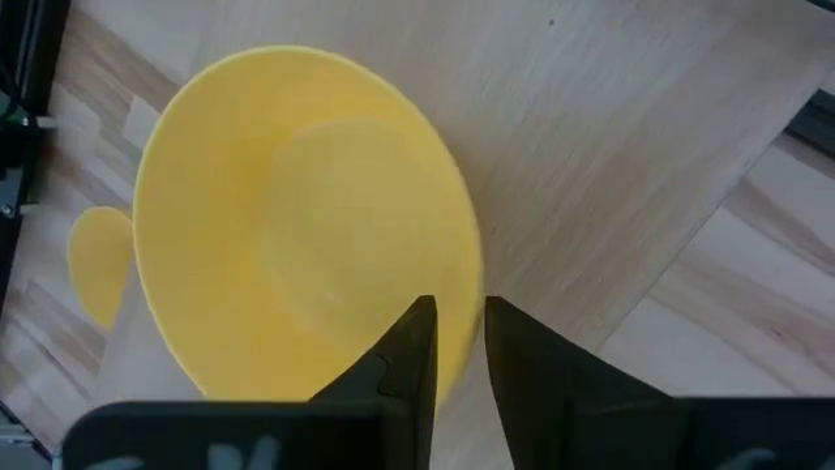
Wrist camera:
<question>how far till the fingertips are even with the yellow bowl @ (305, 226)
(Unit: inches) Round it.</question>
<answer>I'd say 2 inches.</answer>
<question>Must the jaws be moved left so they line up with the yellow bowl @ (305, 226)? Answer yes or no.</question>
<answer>Yes</answer>
